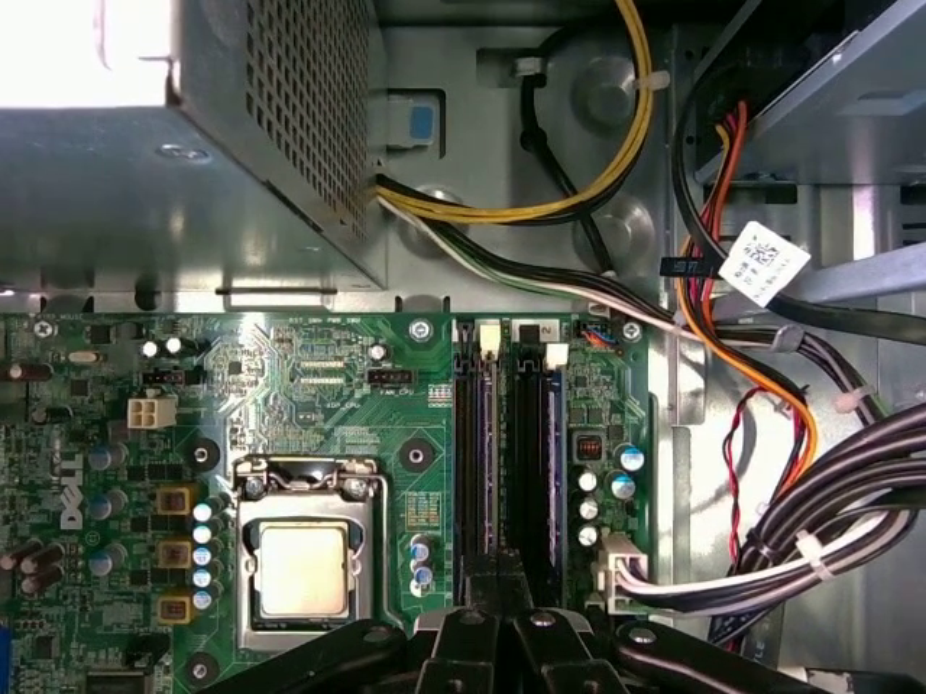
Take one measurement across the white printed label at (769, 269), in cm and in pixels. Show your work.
Real span: about 1.3 cm
Edges: (733, 246), (789, 283)
Apparent span = sqrt((789 - 733)^2 + (283 - 246)^2) = 67 px
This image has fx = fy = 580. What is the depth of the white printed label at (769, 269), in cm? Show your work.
Depth = focal length * real span / apparent span = 580 * 1.3 / 67 = 11.3 cm
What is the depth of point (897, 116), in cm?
14.6
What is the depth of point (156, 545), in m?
0.195
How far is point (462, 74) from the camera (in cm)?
21.1
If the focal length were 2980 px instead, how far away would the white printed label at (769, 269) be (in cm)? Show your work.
Depth = focal length * real span / apparent span = 2980 * 1.3 / 67 = 57.8 cm
